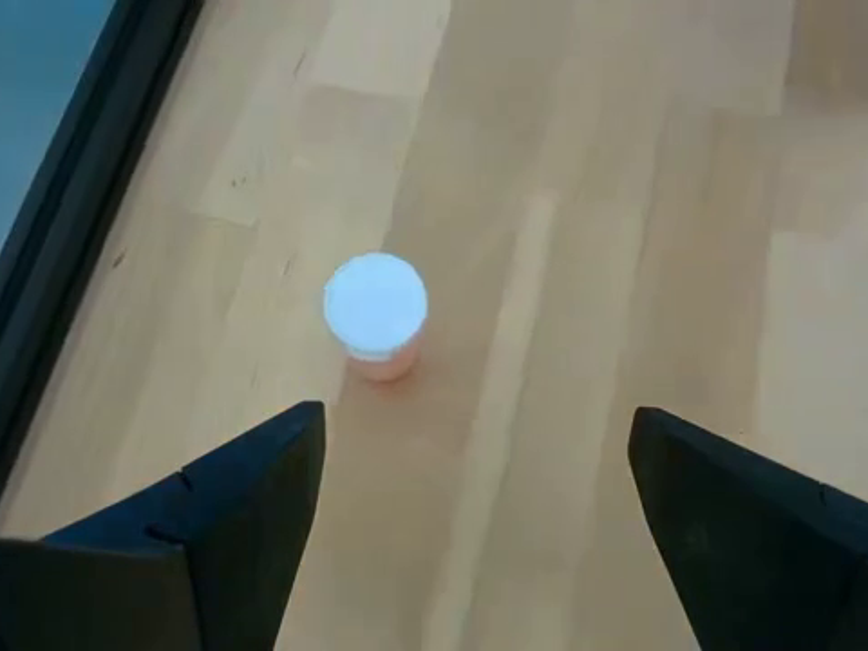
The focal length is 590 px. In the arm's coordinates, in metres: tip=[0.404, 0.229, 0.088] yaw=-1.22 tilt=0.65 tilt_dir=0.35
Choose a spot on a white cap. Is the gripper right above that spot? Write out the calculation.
White cap: at (375, 288)
Going straight down, the gripper lands at: (457, 468)
Offset right in the picture ≈ -0.024 m
Offset up in the picture ≈ 0.040 m
Picture right, in the arm's axes = (cos(yaw), sin(yaw)) = (cos(-1.22), sin(-1.22)) = (0.344, -0.939)
Picture up, in the arm's axes = (-sin(yaw), cos(yaw)) = (0.939, 0.344)
Move = offset right × picture right + offset up × picture up = -0.024 × (0.344, -0.939) + 0.040 × (0.939, 0.344) = (0.029, 0.036) m
Target = tip + move = (0.404, 0.229) + (0.029, 0.036) = (0.433, 0.265) m
Distance to move = √(0.029² + 0.036²) = 0.046 m
Lined up (within 0.02 m)? 0.046 ≥ 0.02, so no
